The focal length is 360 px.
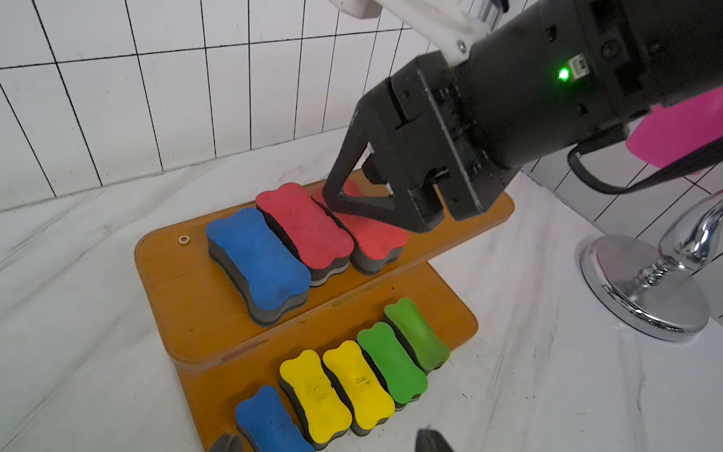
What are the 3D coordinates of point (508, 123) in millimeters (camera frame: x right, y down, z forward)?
(57, -38, 153)

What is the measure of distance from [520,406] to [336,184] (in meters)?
0.294

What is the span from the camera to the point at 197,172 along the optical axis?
468 millimetres

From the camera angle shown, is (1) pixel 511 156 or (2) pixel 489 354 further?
(2) pixel 489 354

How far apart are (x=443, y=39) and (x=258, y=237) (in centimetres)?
13.4

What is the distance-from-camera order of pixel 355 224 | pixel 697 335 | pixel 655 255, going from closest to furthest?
pixel 355 224
pixel 697 335
pixel 655 255

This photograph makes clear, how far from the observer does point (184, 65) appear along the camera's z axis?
420 millimetres

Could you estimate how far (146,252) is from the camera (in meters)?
0.209

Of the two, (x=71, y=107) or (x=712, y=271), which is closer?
(x=71, y=107)

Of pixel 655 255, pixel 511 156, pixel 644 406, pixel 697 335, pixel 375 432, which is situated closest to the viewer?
pixel 511 156

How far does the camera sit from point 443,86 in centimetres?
16.0

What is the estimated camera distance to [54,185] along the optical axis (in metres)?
0.394

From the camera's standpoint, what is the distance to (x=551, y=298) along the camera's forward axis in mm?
470

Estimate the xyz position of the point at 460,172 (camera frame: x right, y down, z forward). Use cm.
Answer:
(3.9, -2.0, 15.4)

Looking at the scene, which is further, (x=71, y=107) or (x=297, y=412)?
(x=71, y=107)

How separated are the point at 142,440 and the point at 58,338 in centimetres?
12.2

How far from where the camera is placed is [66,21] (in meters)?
0.324

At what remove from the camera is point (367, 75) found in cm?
63.1

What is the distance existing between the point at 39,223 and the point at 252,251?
0.332 m

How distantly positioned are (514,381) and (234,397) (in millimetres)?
276

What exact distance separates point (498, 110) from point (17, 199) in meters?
0.507

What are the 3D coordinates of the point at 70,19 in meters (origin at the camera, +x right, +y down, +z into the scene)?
(-0.282, -0.187, 0.325)

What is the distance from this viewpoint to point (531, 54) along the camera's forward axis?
0.140 m
